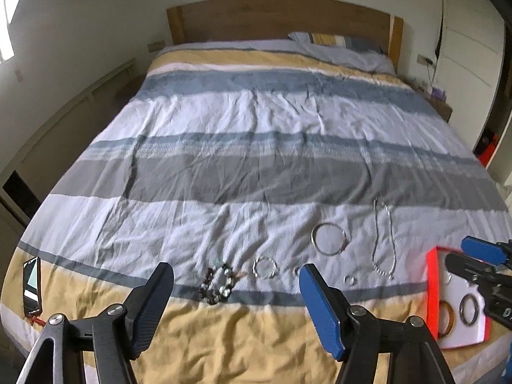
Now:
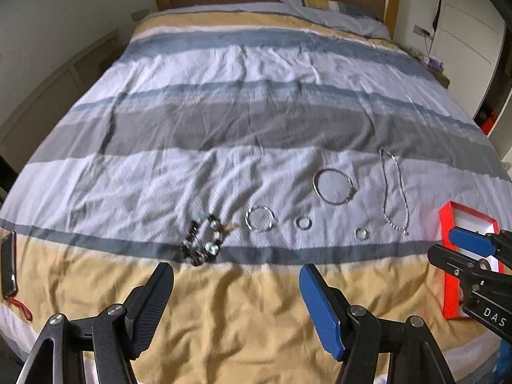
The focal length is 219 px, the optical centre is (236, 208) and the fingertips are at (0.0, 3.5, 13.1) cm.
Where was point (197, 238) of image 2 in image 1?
[213, 282]
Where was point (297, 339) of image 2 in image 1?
[290, 364]
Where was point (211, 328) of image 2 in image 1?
[222, 354]
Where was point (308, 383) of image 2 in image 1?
out of view
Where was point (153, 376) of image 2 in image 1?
out of view
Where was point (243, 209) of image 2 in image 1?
[251, 259]
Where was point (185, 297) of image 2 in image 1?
[202, 329]
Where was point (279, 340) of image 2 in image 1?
[276, 364]
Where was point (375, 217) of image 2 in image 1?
[363, 266]
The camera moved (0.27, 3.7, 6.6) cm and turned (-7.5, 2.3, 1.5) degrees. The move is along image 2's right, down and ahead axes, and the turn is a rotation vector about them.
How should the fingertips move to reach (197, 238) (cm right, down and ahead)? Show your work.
Match in image 1: (213, 282)
Lens distortion: too large to triangulate
Depth ≈ 29.3 cm
Right of the camera = (x - centre x) * depth / focal length = (197 - 236) * 29.3 / 219 = -5.2 cm
Down from the camera = (y - centre y) * depth / focal length = (238 - 208) * 29.3 / 219 = 4.0 cm
Offset = (right, down, depth) - fingertips = (-5.2, 4.0, 29.3) - (0.0, 3.5, 13.1) = (-5.2, 0.5, 16.2) cm
Between the fingers? no
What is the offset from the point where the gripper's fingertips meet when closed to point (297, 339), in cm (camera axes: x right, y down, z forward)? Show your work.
Match in image 1: (290, 364)
Lens distortion: too large to triangulate
Depth ≈ 21.1 cm
Right of the camera ≈ 6.9 cm
Down from the camera ≈ 14.8 cm
Offset = (right, down, depth) - fingertips = (6.9, 14.8, 21.1) - (0.0, 3.5, 13.1) = (6.9, 11.3, 8.0) cm
Between the fingers? no
